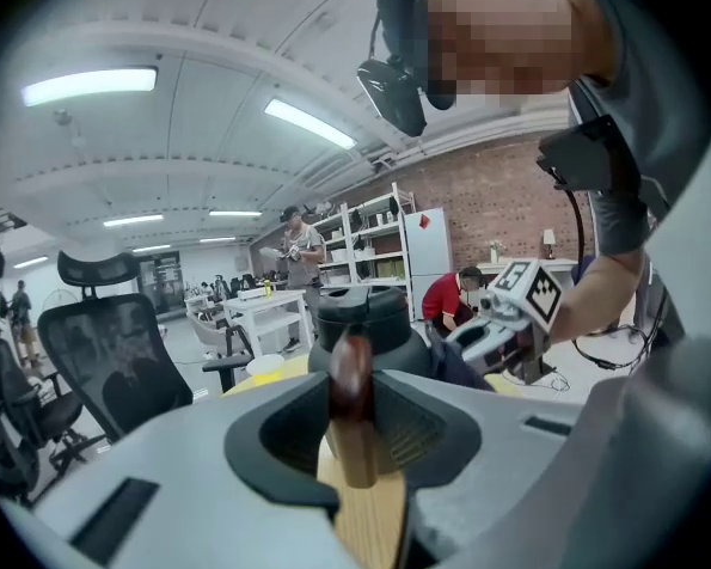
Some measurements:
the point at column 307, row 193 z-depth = 3.948 meters
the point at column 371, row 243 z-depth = 3.486 meters
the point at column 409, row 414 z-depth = 0.072 meters
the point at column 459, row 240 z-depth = 2.566 meters
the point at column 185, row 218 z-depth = 3.386 meters
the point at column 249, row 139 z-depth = 1.876 meters
